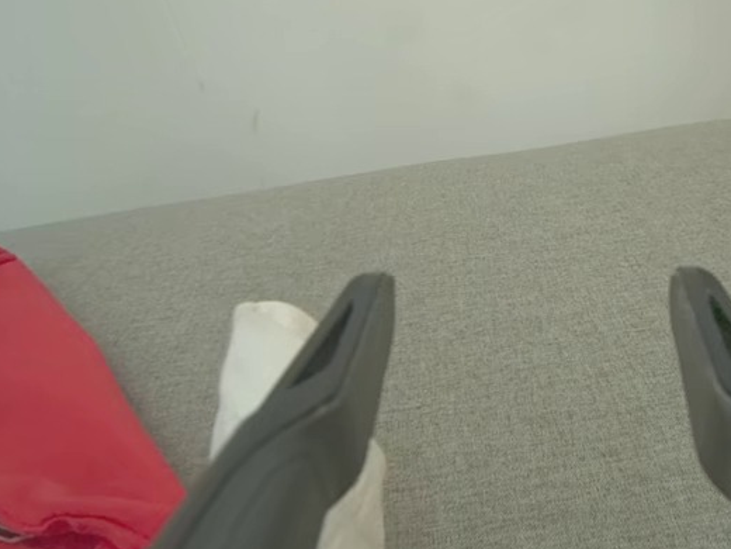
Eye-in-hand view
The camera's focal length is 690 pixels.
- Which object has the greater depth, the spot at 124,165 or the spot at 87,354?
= spot at 124,165
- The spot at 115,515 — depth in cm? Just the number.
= 20.6
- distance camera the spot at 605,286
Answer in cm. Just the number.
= 28.3
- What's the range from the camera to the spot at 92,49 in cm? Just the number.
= 61.4
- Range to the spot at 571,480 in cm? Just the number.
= 20.7
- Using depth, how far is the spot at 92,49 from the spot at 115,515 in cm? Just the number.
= 49.7
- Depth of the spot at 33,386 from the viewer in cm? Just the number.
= 28.3
